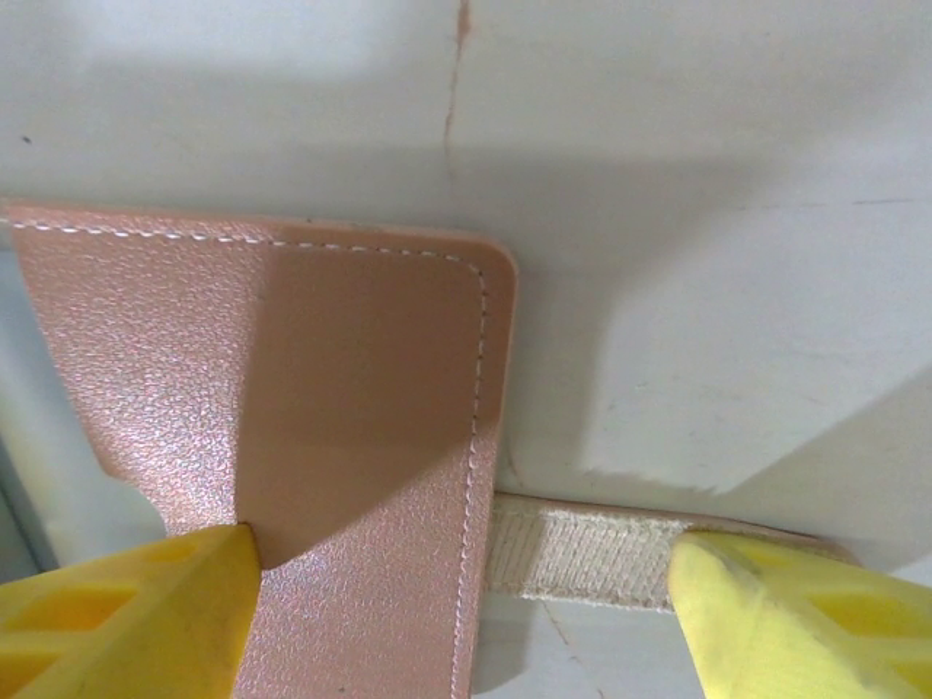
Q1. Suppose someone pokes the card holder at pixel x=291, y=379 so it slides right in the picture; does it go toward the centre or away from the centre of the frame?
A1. toward the centre

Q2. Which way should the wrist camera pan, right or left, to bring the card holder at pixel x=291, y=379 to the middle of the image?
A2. left

